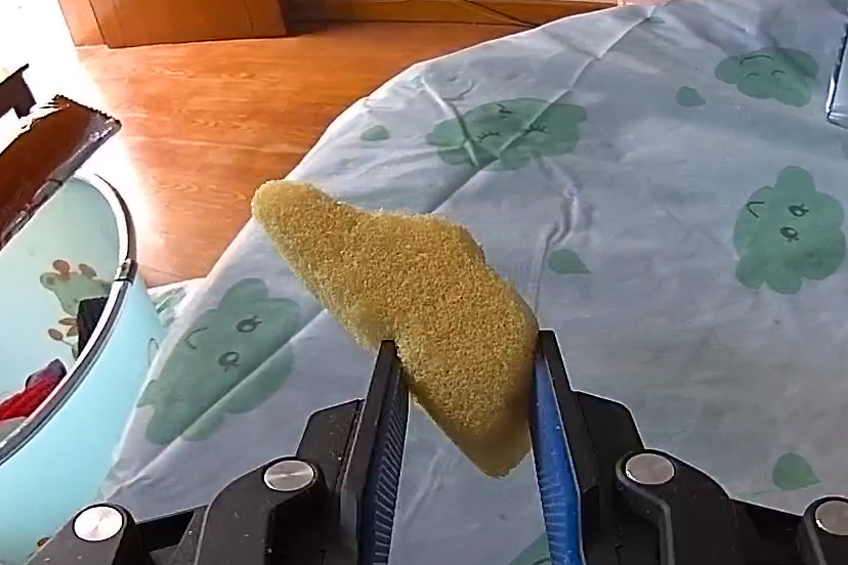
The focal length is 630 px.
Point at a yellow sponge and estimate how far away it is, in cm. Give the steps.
Pixel: (413, 281)
Opposite edges: (366, 347), (475, 242)
Span in pixels = sqrt((475 - 366)**2 + (347 - 242)**2) = 151 px
True span ~ 3.1 cm
Distance from the camera = focal length * true span / span in pixels = 630 * 3.1 / 151 = 12.9 cm
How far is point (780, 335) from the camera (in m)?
0.18
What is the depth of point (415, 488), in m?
0.15
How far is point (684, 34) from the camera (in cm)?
32.4
